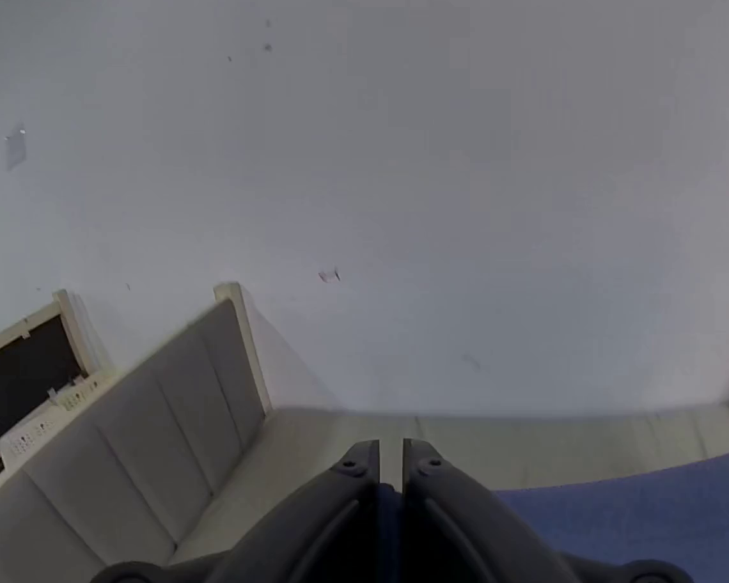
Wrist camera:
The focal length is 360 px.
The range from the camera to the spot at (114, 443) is 50 centimeters.
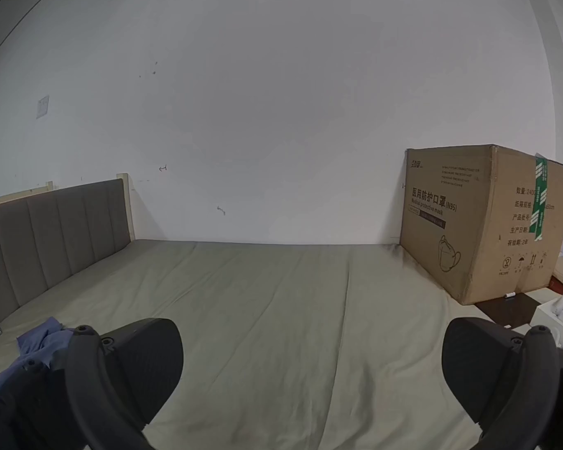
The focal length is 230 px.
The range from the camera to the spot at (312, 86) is 97 centimeters.
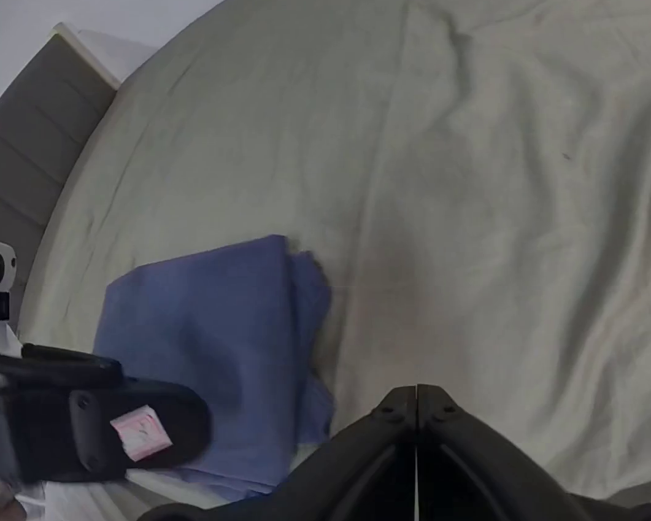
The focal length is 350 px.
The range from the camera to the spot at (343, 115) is 29 centimeters.
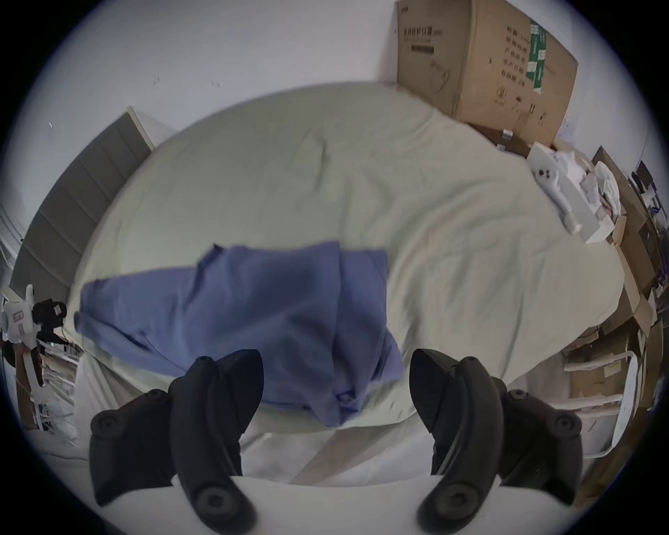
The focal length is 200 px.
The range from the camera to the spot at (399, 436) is 12 centimeters.
